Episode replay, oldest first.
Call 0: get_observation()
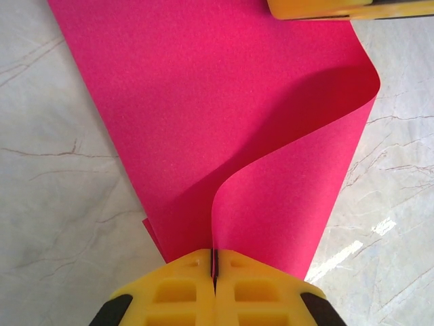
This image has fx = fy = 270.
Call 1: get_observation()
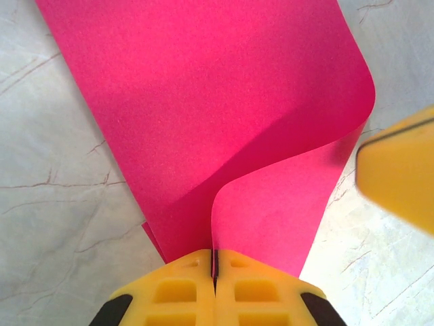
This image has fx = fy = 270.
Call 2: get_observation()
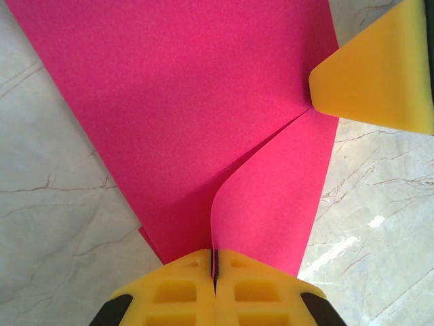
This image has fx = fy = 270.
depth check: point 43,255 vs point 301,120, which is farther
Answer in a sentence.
Of point 43,255 and point 301,120, the one sitting further away is point 301,120.
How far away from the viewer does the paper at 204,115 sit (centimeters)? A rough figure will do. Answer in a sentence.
The paper at 204,115 has a depth from the camera of 9cm.
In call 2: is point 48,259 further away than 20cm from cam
No
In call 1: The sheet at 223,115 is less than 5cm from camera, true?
No
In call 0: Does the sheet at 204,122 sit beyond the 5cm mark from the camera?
Yes
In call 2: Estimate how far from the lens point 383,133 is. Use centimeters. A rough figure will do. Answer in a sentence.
Relative to the camera, point 383,133 sits at a depth of 12cm.
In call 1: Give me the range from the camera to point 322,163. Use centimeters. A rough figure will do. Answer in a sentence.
The distance between the lens and point 322,163 is 11cm.
